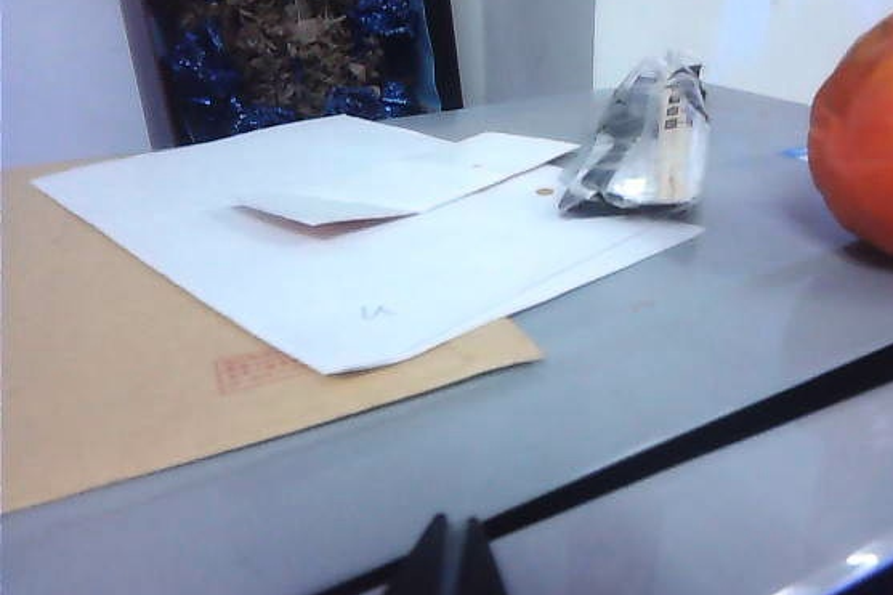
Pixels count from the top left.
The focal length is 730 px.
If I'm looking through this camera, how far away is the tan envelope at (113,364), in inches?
6.4 in.
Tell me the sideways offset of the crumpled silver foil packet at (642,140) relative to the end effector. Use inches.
2.2 in right.
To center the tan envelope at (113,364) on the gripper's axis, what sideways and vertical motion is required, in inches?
3.3 in left / 0.9 in down.
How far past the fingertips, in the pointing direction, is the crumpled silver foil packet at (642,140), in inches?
8.8 in.
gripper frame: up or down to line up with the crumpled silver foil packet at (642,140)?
Down.
